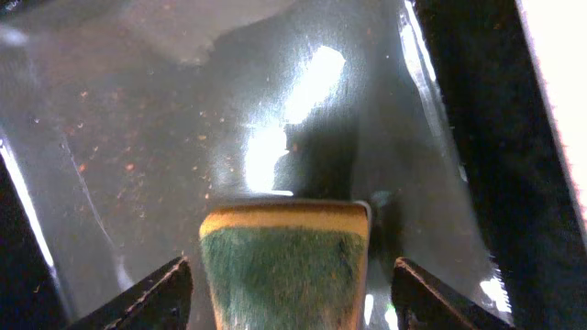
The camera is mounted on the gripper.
Along the direction of approach, how far does the black tray located at 138,109 lie ahead of the tips? roughly 46 mm
how do i move the hand so it points straight at the black tray located at 138,109, left/right and up/down 62 mm left, 41 mm up
Estimate the camera's range to the green-and-yellow sponge located at 285,266. roughly 95 mm
